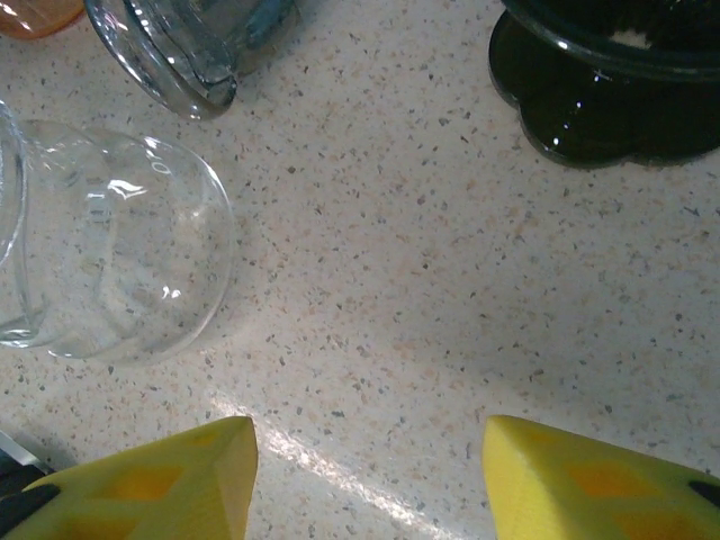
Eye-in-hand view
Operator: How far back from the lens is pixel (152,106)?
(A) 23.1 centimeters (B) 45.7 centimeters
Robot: A
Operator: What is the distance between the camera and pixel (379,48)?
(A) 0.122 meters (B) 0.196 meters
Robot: B
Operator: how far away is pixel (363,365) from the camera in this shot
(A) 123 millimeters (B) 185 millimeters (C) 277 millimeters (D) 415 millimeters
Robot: B
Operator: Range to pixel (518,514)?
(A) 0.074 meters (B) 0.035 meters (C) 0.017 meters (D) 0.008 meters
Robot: A
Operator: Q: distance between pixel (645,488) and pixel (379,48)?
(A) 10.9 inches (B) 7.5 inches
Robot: B
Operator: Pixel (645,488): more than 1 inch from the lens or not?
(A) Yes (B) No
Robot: A
